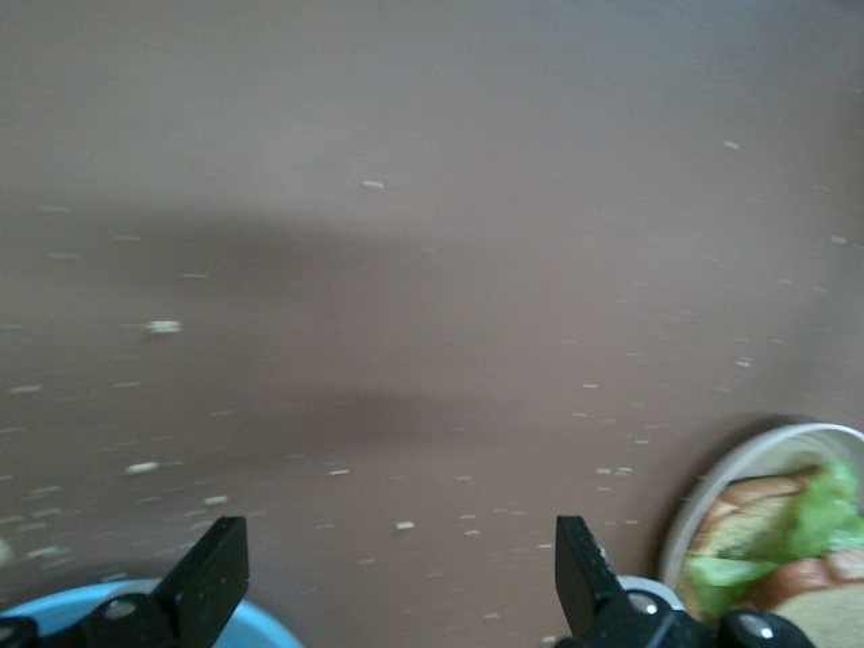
Operator: In the wrist cam, what up/down offset separates the end effector's pointing axis from the sandwich located at (x=778, y=543), in millimetres?
Robot: Moving 99 mm down aligns it.
Operator: Is the sandwich located at (x=778, y=543) positioned to the left or right of the gripper in this frame?
Robot: Confirmed: right.
Operator: 94 mm forward along the gripper axis — would that still leave it short of the sandwich located at (x=778, y=543)?
Robot: yes
